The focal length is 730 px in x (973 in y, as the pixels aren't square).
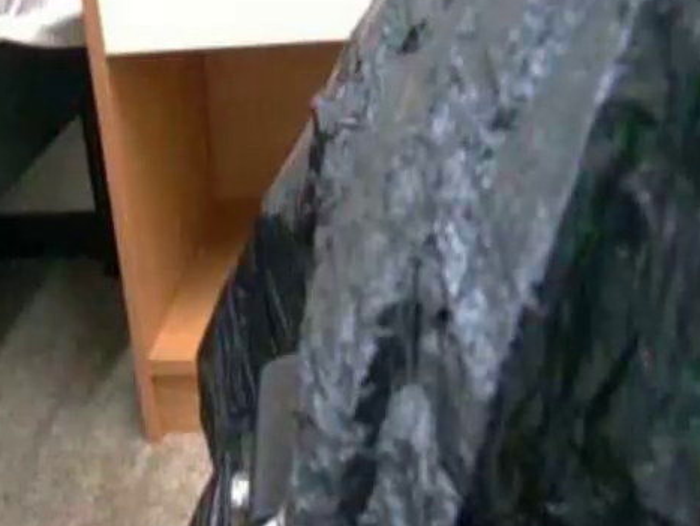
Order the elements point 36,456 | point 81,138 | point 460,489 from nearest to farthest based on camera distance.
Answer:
point 460,489
point 36,456
point 81,138

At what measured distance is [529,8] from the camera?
6.7 centimetres

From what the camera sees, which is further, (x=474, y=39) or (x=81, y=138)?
(x=81, y=138)

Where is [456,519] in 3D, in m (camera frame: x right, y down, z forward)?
(0.009, 0.017, 0.062)

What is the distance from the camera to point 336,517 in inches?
2.75

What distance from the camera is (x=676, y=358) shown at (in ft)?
0.216

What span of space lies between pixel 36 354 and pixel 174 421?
0.213 meters

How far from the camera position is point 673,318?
0.065m

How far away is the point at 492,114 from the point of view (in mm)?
67

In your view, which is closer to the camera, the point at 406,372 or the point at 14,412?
the point at 406,372

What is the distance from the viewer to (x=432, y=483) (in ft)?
0.212

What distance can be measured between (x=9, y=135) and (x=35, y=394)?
214mm

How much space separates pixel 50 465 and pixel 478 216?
0.655 metres

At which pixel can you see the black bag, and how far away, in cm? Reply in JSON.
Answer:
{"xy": [517, 303], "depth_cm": 6.1}

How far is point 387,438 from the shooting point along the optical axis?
0.225ft

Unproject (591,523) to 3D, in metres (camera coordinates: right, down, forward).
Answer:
(0.022, 0.018, 0.067)

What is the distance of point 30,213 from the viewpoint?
960 millimetres

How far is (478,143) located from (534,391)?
17 millimetres
